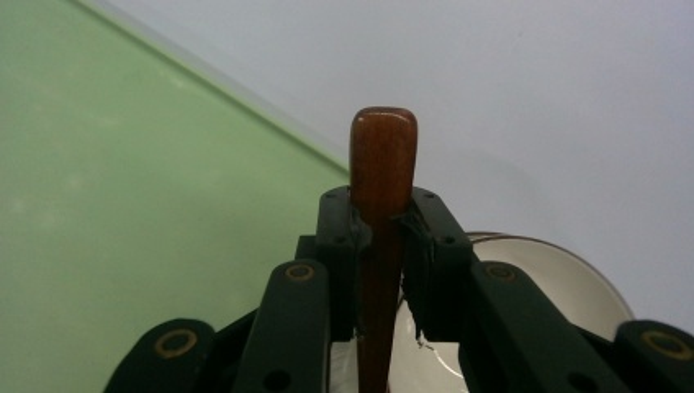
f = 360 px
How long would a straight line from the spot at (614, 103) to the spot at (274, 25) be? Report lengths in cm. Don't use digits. Twenty-four centimetres
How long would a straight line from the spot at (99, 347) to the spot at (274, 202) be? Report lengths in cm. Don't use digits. Fifteen centimetres
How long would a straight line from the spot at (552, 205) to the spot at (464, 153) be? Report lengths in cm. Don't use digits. Seven centimetres
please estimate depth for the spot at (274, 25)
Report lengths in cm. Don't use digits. Twenty-five centimetres
